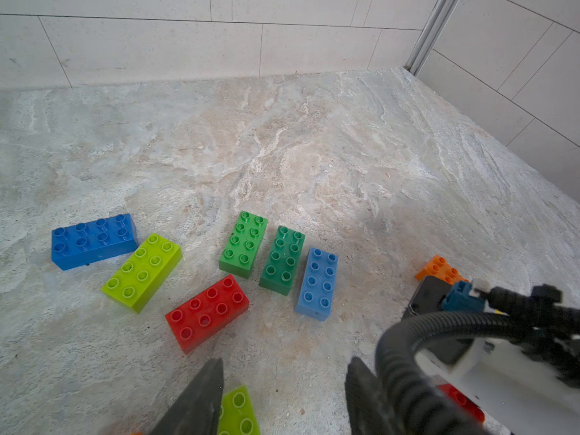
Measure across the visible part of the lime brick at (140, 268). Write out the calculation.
Real span ≈ 3.5 cm
Edges: (128, 259), (160, 284)
Span in the image = √((160 − 128)² + (284 − 259)²) = 41 px
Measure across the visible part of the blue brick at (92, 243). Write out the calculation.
Real span ≈ 3.5 cm
Edges: (88, 222), (97, 261)
Span in the image = √((97 − 88)² + (261 − 222)²) = 40 px
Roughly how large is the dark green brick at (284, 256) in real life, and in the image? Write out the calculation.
Real span ≈ 6.2 cm
Edges: (273, 290), (294, 231)
Span in the image = √((294 − 273)² + (290 − 231)²) = 63 px
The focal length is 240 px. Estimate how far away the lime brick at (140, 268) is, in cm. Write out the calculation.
Depth = focal length × real span / span in the image = 240 × 3.5 / 41 = 20.5 cm
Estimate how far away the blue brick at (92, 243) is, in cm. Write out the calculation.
Depth = focal length × real span / span in the image = 240 × 3.5 / 40 = 21.0 cm
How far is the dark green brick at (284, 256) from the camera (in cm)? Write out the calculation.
Depth = focal length × real span / span in the image = 240 × 6.2 / 63 = 23.6 cm
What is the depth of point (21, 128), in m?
0.304
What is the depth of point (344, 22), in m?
0.512
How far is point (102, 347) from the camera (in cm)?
19.2
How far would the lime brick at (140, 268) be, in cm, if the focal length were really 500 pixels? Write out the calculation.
Depth = focal length × real span / span in the image = 500 × 3.5 / 41 = 42.7 cm
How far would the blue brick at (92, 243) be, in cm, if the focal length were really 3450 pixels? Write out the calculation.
Depth = focal length × real span / span in the image = 3450 × 3.5 / 40 = 301.9 cm
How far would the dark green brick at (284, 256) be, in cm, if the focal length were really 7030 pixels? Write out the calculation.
Depth = focal length × real span / span in the image = 7030 × 6.2 / 63 = 691.8 cm
